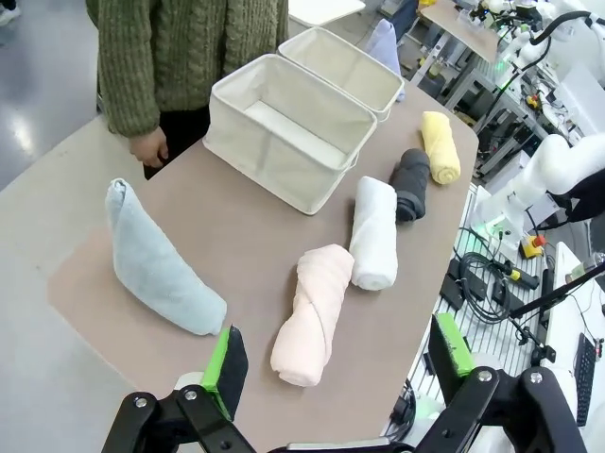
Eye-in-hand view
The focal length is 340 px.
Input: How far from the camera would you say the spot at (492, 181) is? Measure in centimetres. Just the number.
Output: 236.4
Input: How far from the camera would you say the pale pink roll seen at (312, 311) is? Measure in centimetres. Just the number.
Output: 49.1
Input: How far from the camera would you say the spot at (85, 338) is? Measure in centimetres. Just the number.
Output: 42.9
